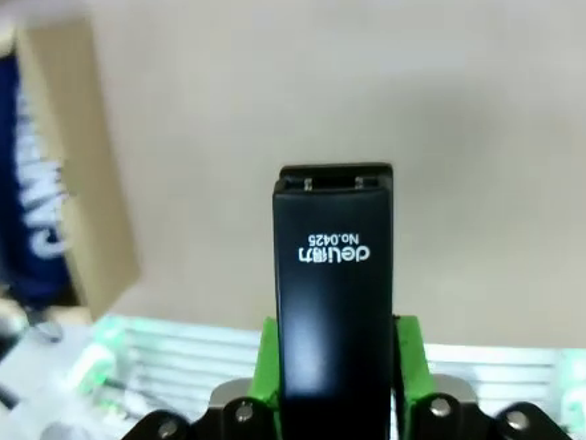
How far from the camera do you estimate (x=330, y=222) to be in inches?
4.44

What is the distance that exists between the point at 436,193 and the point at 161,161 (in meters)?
0.217

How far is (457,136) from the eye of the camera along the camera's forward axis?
0.319 m

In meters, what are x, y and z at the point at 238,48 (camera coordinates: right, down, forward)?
(-0.040, -0.123, 0.332)

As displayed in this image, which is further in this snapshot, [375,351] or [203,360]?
[203,360]

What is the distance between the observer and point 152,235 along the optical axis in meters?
0.415

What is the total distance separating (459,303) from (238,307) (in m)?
0.190

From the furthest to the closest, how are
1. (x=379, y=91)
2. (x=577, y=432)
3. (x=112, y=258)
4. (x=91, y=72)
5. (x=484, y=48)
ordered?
1. (x=577, y=432)
2. (x=112, y=258)
3. (x=91, y=72)
4. (x=379, y=91)
5. (x=484, y=48)

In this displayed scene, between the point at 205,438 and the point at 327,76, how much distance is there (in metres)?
0.269

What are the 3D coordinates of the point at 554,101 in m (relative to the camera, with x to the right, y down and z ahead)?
(0.178, -0.082, 0.292)

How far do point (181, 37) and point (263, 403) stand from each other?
0.299 metres

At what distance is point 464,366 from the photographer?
561 mm

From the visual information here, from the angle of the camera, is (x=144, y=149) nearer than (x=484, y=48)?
No

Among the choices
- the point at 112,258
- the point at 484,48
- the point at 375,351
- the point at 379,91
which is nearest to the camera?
the point at 375,351

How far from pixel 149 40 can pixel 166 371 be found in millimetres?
506

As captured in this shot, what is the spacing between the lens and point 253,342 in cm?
62.4

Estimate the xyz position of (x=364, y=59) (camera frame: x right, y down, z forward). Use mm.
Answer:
(48, -109, 314)

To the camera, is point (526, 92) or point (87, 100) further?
point (87, 100)

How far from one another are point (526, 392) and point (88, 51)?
62.5 cm

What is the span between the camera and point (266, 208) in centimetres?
37.7

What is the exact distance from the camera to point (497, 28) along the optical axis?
0.929ft

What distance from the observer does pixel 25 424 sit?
53.1 cm

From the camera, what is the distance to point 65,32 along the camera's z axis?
1.048 feet
